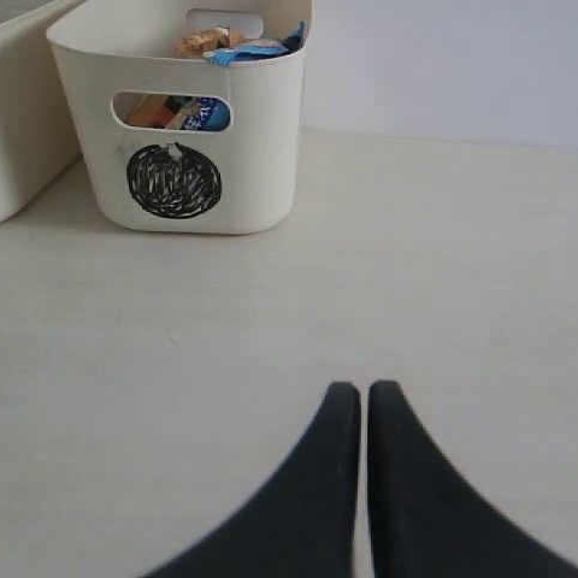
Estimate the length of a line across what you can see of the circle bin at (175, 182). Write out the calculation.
Physical span ≈ 15.5 cm
Edges: (74, 117), (299, 117)
Span in the image = 299 − 74 = 225 px
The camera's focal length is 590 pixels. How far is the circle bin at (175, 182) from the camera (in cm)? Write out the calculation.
Distance from the camera = focal length × physical span / span in the image = 590 × 15.5 / 225 = 40.6 cm
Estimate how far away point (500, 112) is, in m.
0.64
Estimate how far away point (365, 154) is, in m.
0.62
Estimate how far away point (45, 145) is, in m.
0.49
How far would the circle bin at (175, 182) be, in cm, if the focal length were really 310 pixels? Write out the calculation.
Distance from the camera = focal length × physical span / span in the image = 310 × 15.5 / 225 = 21.4 cm
